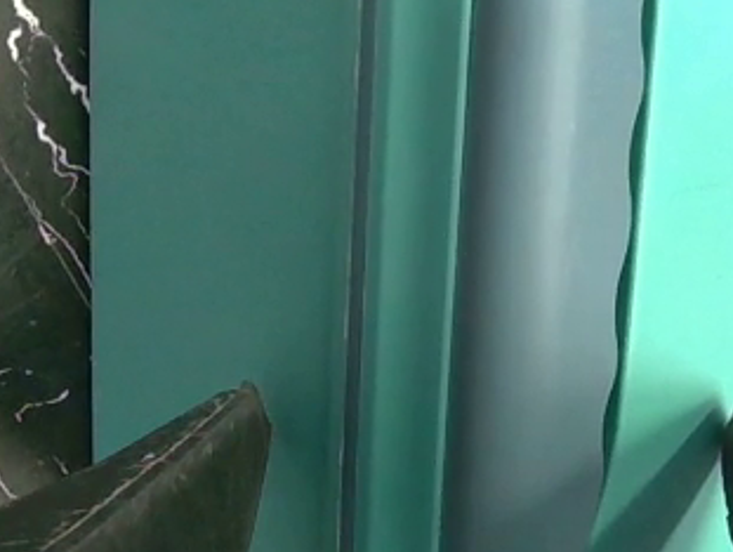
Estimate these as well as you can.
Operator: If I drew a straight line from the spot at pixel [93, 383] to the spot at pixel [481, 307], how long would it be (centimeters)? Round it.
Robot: 14 centimeters.
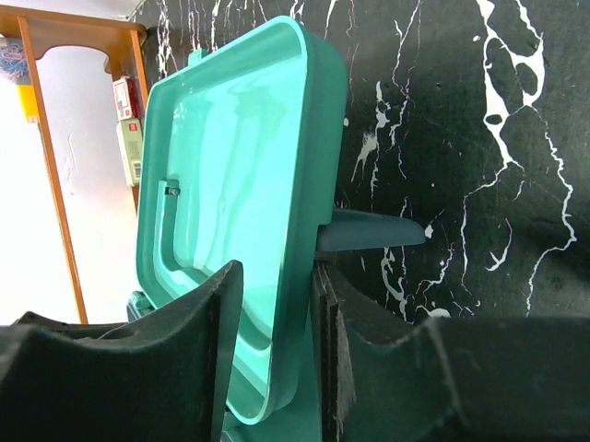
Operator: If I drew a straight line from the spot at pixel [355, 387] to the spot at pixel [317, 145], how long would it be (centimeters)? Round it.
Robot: 9 centimeters.
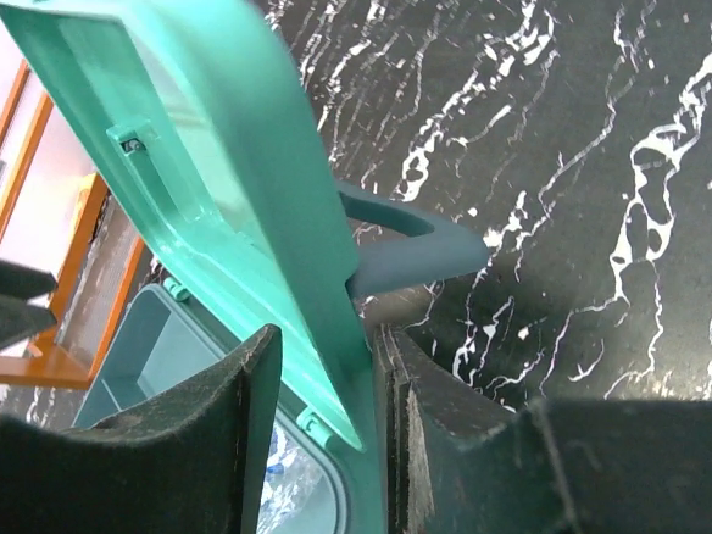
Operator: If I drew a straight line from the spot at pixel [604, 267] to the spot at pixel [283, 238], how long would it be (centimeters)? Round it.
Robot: 22 centimeters.
